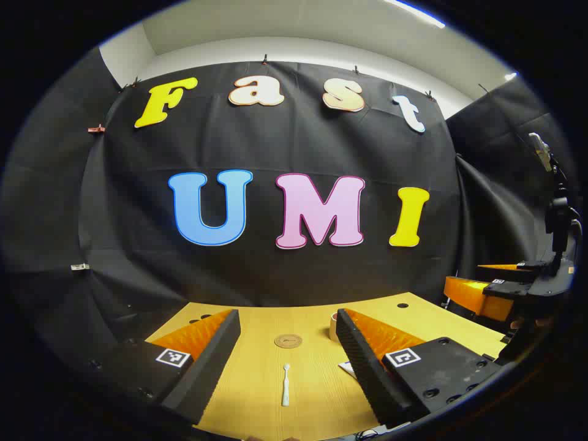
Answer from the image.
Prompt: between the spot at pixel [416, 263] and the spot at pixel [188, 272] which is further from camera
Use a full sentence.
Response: Depth comparison of the spot at pixel [416, 263] and the spot at pixel [188, 272]: the farther is the spot at pixel [416, 263].

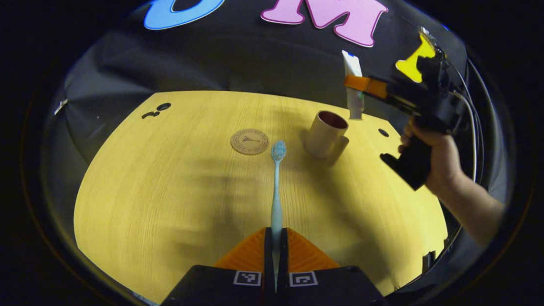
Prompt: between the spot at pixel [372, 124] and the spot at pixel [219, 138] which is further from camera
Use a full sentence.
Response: Depth comparison of the spot at pixel [372, 124] and the spot at pixel [219, 138]: the farther is the spot at pixel [372, 124].

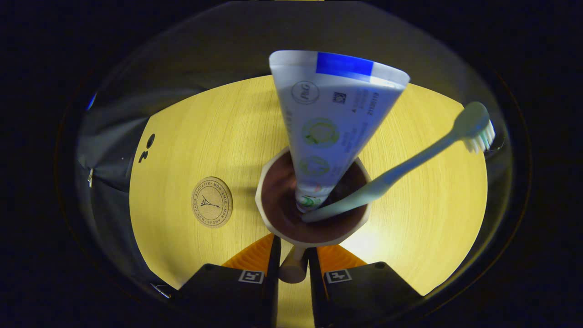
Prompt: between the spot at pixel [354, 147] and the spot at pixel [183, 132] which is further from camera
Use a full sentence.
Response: Depth comparison of the spot at pixel [354, 147] and the spot at pixel [183, 132]: the farther is the spot at pixel [183, 132].

